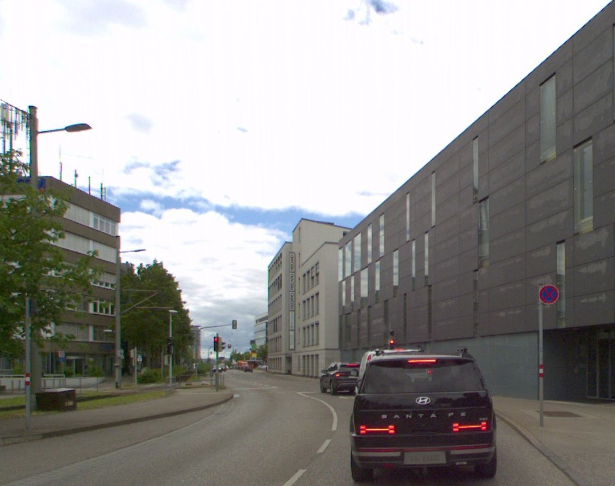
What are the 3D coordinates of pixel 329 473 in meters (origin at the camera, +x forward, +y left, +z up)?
(6.99, -0.27, -3.15)

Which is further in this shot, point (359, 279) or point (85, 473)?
point (359, 279)

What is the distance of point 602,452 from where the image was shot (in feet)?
22.7

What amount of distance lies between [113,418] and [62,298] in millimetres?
3542

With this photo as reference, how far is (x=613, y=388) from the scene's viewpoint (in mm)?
19119

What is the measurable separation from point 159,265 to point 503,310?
178 ft

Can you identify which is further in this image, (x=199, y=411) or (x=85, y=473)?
(x=199, y=411)

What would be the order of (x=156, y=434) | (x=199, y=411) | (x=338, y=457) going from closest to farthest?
1. (x=338, y=457)
2. (x=156, y=434)
3. (x=199, y=411)

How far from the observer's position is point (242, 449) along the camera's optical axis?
980 centimetres

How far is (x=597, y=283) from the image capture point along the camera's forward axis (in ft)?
51.6

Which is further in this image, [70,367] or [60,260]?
[70,367]

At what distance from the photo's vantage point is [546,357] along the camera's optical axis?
1882 centimetres

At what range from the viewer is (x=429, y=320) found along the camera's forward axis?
29.4m

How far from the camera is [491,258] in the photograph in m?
22.9

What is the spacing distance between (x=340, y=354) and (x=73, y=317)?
4311 cm

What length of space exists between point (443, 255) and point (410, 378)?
21.2 m

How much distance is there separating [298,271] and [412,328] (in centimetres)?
4345

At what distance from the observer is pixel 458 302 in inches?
1017

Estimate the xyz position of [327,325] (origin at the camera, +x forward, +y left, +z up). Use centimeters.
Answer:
(5624, -228, -855)

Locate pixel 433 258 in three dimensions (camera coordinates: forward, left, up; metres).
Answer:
(29.39, -7.23, -0.73)

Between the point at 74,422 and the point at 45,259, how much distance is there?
4.26 meters

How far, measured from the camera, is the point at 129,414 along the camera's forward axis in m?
17.0

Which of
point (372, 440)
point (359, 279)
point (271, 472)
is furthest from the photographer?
point (359, 279)
